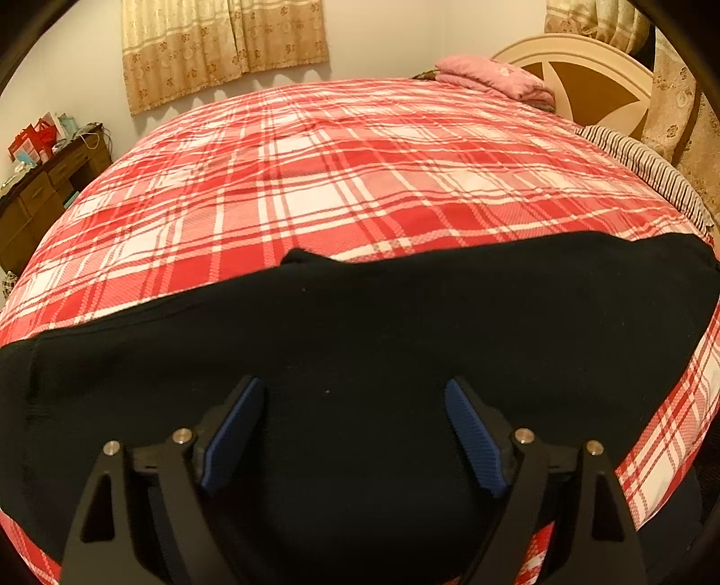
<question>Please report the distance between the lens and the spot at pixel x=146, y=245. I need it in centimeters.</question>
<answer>19.0</answer>
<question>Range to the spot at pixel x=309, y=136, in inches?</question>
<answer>13.0</answer>
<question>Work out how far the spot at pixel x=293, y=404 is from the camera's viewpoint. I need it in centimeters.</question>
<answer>10.7</answer>
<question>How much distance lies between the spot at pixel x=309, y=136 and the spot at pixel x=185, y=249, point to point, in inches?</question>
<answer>10.1</answer>
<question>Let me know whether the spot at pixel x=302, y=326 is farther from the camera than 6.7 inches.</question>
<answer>No.</answer>
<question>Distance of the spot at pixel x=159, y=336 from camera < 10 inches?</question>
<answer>Yes.</answer>
